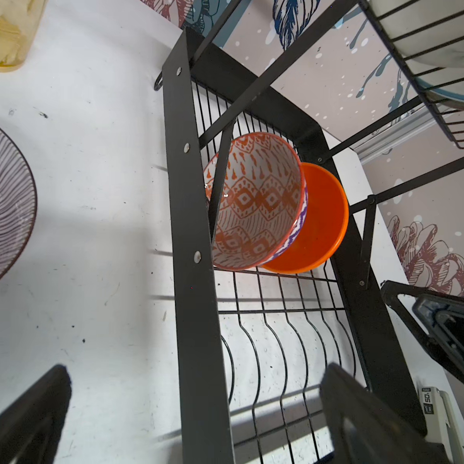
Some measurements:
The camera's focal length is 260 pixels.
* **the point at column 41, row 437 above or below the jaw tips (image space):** below
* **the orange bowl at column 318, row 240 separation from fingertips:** 20.7 cm
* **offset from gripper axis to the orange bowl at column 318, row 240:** right by 12.5 cm and down by 3.9 cm
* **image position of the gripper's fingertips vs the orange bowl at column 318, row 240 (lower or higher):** lower
